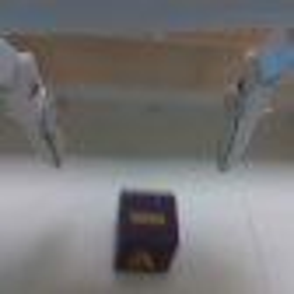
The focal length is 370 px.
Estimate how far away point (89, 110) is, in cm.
30.5
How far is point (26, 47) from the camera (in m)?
0.197
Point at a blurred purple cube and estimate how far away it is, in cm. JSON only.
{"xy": [148, 232], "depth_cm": 20.8}
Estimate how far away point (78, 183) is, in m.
0.262
